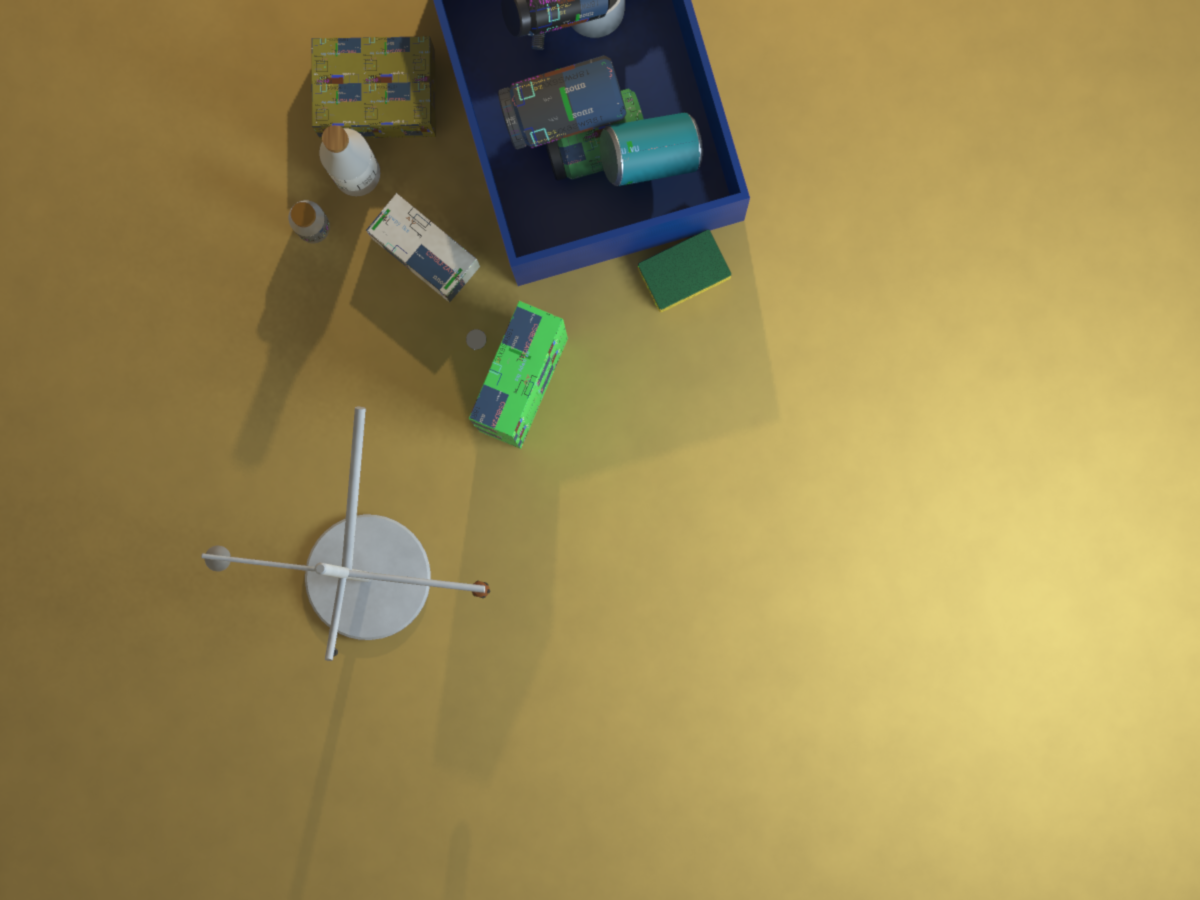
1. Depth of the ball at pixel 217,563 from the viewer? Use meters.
About 2.88 m.
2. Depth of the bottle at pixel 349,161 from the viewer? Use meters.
About 3.02 m.
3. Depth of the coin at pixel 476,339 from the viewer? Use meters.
About 3.17 m.
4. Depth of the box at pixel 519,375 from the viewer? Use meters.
About 2.96 m.
